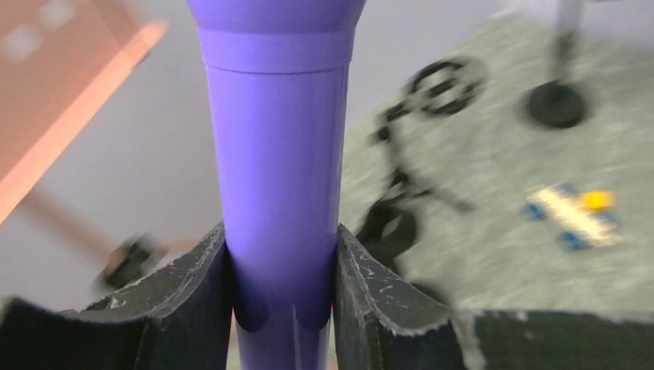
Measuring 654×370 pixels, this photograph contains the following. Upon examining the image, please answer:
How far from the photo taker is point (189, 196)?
2.397 feet

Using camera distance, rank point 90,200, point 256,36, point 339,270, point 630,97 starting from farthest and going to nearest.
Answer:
point 630,97 > point 90,200 > point 339,270 > point 256,36

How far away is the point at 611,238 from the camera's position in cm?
54.9

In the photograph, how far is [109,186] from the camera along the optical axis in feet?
2.088

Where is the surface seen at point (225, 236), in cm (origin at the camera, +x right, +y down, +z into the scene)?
(-3.0, 1.5, 11.7)

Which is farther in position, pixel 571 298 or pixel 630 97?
pixel 630 97

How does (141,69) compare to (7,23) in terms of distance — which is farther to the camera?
(141,69)

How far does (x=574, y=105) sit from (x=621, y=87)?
0.093 meters

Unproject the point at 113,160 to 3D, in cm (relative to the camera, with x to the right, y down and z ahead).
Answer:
(-33.7, -3.9, 61.8)

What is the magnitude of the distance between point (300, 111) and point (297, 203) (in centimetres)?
2.4

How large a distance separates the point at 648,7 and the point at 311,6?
92.4cm

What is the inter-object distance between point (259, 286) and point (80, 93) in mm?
291

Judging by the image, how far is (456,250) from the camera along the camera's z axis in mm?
618

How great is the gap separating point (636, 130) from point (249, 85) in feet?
2.488

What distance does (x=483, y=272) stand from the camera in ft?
1.922

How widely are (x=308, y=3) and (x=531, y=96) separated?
76.9 centimetres

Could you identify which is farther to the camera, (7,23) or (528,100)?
(528,100)

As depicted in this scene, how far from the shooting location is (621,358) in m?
0.034

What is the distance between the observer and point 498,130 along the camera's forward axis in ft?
2.407

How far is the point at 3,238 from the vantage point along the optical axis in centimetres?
58.6

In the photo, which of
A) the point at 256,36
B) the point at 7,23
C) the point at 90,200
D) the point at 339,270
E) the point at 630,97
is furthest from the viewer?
the point at 630,97

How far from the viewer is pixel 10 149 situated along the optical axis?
0.275 metres

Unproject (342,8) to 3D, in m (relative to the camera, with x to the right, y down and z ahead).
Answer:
(0.003, -0.036, 0.084)
